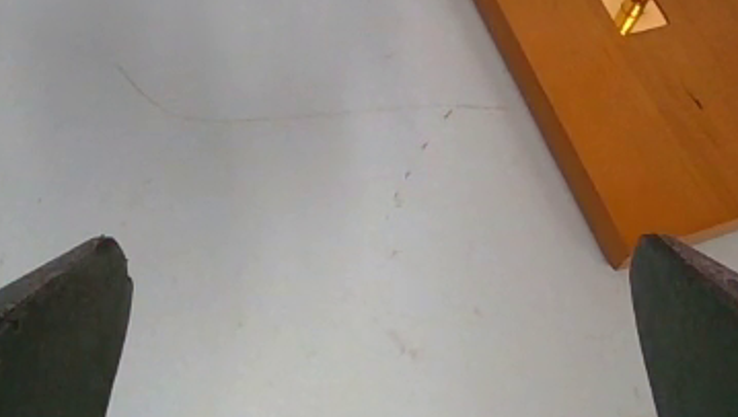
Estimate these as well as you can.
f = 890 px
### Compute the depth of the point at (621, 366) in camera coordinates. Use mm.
Depth: 333 millimetres.

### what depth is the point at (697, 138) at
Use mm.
The depth is 358 millimetres.

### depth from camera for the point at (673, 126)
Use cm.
The depth is 36.0 centimetres.

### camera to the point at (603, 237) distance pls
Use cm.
The depth is 34.7 centimetres.

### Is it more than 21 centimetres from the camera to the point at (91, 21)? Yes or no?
Yes.

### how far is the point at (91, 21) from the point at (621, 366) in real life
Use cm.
~25.7 centimetres

